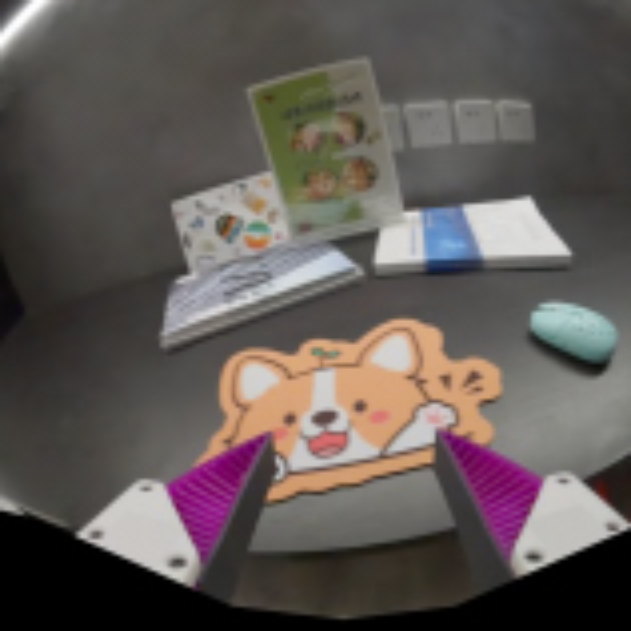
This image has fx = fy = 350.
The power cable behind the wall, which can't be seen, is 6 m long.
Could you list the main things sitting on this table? Corgi-shaped mat, computer mouse, books or booklets, upright cards
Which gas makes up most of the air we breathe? Nitrogen
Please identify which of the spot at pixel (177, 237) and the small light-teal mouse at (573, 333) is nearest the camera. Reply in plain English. It's the small light-teal mouse at (573, 333).
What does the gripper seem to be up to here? It seems to be reaching over the table, perhaps to pick up or move something there.
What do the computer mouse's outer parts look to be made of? Plastic
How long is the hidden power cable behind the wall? The hidden power cable is 6 m long.
